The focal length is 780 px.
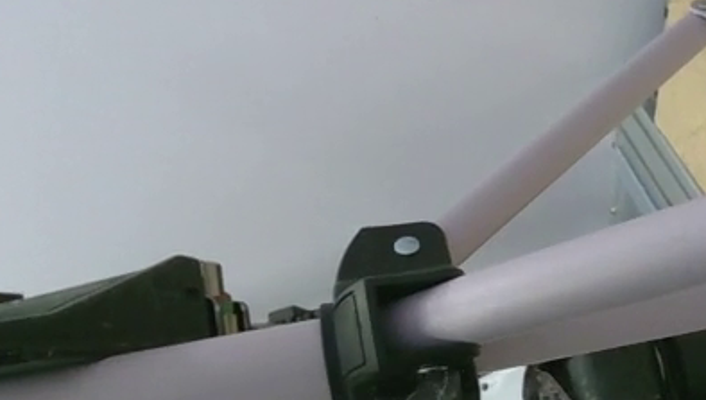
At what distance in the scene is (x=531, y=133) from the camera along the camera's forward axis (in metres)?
0.705

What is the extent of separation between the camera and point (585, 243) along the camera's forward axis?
131 mm

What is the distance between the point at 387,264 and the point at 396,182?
21.78 inches

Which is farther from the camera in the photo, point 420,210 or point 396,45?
point 420,210

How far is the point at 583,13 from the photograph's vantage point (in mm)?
639

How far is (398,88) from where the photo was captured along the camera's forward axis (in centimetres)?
66.8

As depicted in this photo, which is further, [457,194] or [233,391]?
[457,194]

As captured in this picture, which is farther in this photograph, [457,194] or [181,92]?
[457,194]

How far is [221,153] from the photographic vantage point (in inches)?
27.19

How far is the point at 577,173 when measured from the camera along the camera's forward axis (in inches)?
29.31

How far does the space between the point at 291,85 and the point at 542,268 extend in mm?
541

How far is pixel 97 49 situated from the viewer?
629 millimetres

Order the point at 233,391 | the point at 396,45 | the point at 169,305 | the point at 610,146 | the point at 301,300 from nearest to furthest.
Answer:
the point at 233,391
the point at 169,305
the point at 396,45
the point at 610,146
the point at 301,300

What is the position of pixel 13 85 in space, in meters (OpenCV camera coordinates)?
(-0.246, -0.082, 0.641)

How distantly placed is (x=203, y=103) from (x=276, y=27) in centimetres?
8.8

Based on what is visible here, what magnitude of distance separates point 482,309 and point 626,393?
343 millimetres

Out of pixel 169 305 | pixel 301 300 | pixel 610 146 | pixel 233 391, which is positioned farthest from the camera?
pixel 301 300

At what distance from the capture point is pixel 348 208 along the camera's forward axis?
738mm

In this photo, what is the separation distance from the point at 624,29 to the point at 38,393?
0.593 m

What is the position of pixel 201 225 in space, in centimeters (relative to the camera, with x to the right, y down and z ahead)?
(-13.1, 2.5, 73.3)

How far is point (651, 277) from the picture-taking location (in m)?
0.120

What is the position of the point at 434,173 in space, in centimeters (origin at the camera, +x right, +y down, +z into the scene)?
(7.7, -2.4, 72.2)

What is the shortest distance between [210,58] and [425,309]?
0.520 meters
